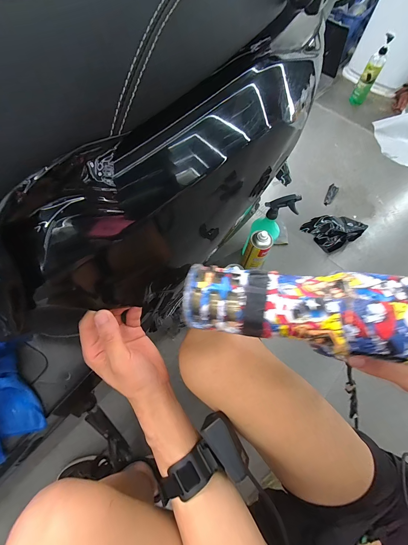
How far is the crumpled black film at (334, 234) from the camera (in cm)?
103.4
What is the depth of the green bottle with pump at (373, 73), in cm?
131.4
